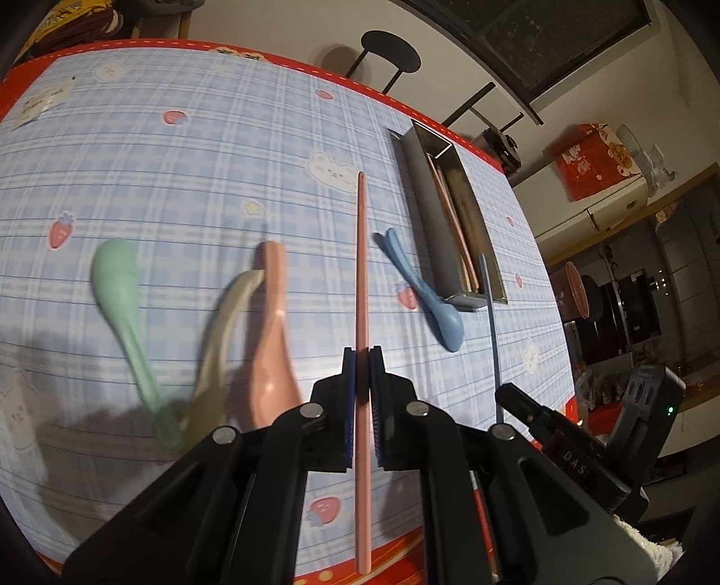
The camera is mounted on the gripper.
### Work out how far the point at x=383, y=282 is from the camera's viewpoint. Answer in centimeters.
about 26.5cm

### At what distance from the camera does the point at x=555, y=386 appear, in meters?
about 0.419m

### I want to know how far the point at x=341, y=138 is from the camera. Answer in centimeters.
about 31.5cm

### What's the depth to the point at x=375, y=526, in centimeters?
about 16.8cm

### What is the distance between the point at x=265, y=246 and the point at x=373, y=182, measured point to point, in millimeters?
about 173mm

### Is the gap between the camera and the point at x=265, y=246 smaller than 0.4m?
yes

